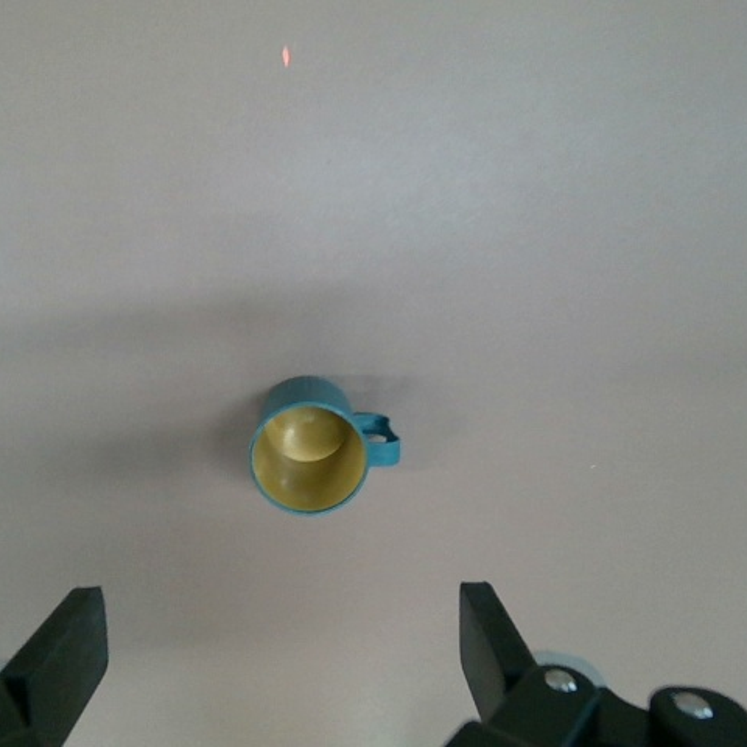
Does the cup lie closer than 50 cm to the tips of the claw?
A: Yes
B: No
A
